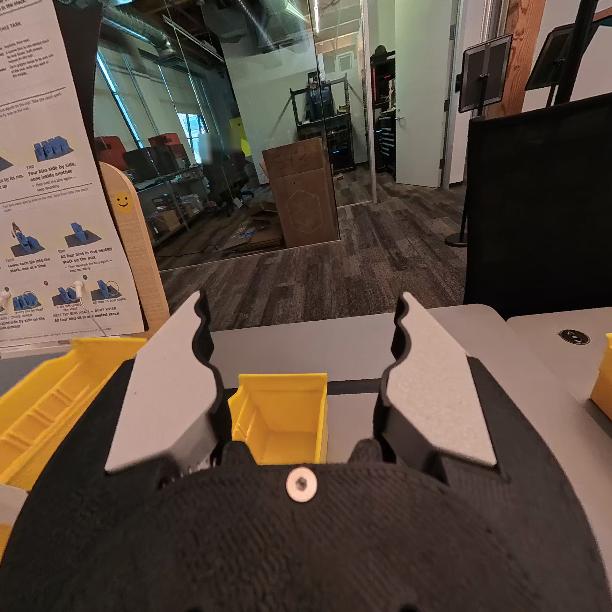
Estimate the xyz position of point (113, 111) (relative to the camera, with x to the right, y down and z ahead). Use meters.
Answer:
(-2.997, -3.022, 3.994)

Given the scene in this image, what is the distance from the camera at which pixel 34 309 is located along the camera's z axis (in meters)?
0.36

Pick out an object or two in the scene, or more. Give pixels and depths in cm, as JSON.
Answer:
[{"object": "black partition", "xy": [536, 215], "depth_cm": 53.0}, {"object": "wooden stand", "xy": [139, 248], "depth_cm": 32.3}, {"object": "grey table", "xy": [331, 347], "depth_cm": 45.4}, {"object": "yellow bin", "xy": [281, 417], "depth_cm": 32.8}, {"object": "printed instruction sheet", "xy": [49, 198], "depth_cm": 31.8}]

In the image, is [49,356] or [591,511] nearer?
[591,511]

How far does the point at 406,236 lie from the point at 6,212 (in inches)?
103.90

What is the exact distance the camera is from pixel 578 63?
3.350ft

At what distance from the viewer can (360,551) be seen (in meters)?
0.04

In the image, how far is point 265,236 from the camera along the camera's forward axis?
2.94 meters

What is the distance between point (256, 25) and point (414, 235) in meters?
5.36

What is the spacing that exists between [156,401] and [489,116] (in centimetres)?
293.8

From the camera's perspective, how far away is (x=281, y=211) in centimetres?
260.4

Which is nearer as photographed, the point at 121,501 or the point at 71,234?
the point at 121,501

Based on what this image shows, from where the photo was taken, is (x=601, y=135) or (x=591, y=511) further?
(x=601, y=135)

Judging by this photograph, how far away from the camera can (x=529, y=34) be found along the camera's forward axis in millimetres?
1726

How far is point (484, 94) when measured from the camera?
1629mm

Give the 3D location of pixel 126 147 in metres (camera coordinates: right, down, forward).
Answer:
(-2.876, -2.549, 4.119)

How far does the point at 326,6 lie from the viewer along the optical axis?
11.392ft

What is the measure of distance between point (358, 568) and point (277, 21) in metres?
7.08
